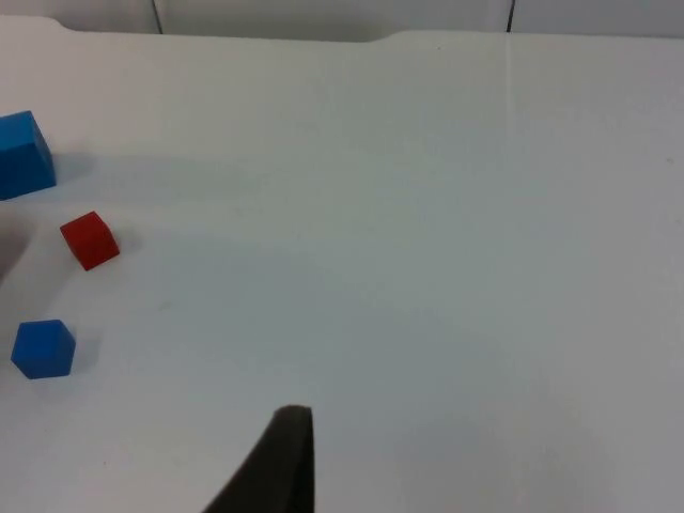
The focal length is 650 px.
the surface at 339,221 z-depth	0.54 m.
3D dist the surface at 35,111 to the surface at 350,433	0.47 m.
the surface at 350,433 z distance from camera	0.42 m.
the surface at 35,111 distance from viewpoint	0.65 m.
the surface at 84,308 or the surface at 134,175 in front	The surface at 84,308.
